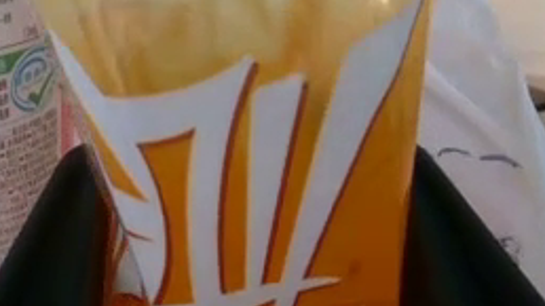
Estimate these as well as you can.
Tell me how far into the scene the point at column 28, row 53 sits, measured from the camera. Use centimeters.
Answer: ~12.2 cm.
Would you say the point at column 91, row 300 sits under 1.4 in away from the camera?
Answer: No.
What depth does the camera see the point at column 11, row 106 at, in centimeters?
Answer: ~12.4 cm.
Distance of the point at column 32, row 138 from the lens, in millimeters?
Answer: ~131 mm.
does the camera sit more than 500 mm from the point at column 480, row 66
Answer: No.
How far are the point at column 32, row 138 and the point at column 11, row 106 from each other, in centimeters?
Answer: ~0.9 cm.
